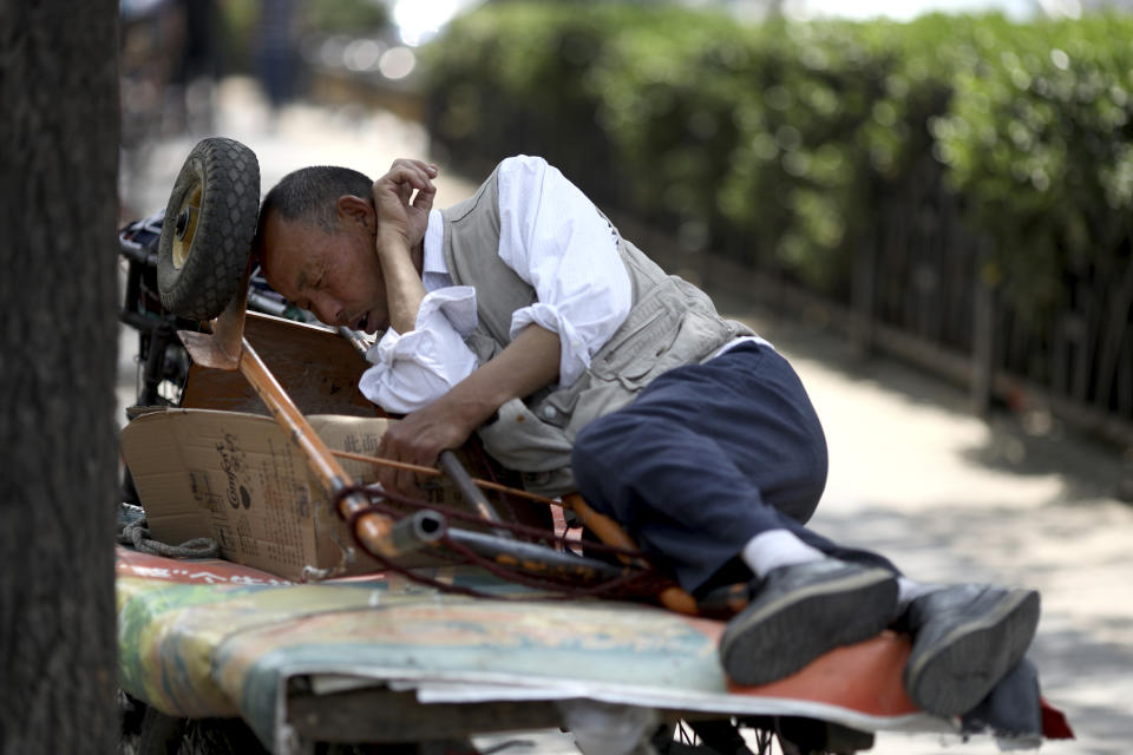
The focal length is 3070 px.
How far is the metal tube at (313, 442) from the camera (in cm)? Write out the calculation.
Edge pixels: (239, 357), (398, 556)
Physical size ≈ 45.2 cm
Size in pixels = √((398 - 239)² + (556 - 357)²) = 255 px
Depth = focal length × physical size / size in pixels = 3070 × 45.2 / 255 = 544.2 cm
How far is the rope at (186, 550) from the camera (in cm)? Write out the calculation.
Edge pixels: (119, 528), (219, 557)
Physical size ≈ 21.2 cm
Size in pixels = √((219 - 119)² + (557 - 528)²) = 104 px
Depth = focal length × physical size / size in pixels = 3070 × 21.2 / 104 = 625.8 cm
